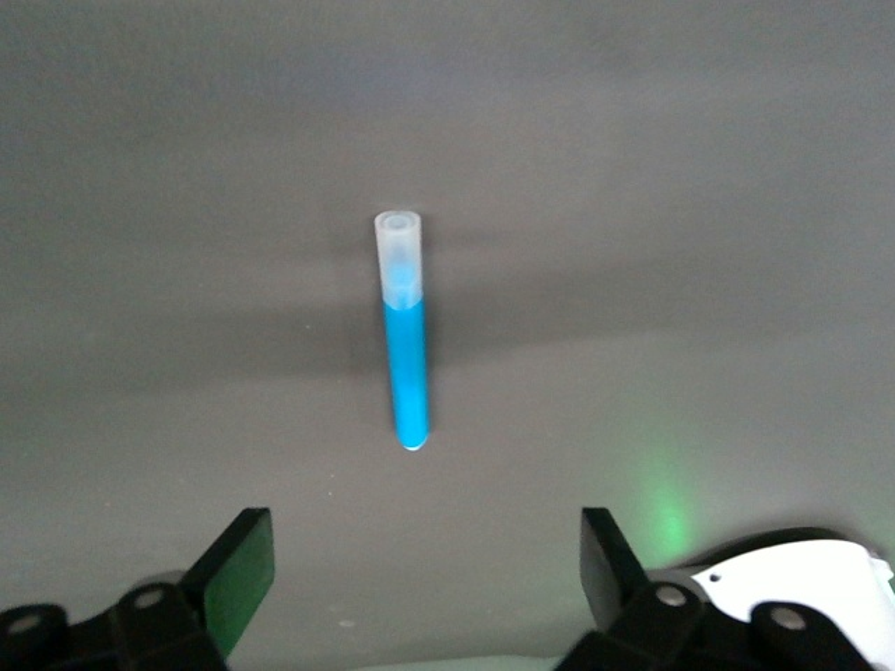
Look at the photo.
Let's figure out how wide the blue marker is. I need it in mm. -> 15 mm.
